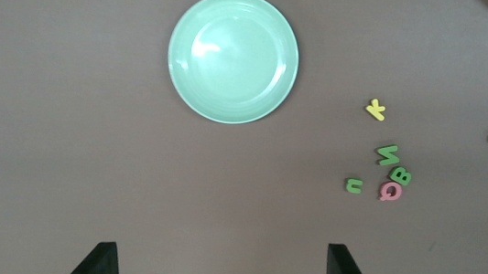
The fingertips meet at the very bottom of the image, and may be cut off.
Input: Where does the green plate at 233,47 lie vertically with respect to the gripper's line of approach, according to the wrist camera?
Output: 6.2 inches up.
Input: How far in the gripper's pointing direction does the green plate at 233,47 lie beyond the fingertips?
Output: 16.3 inches.
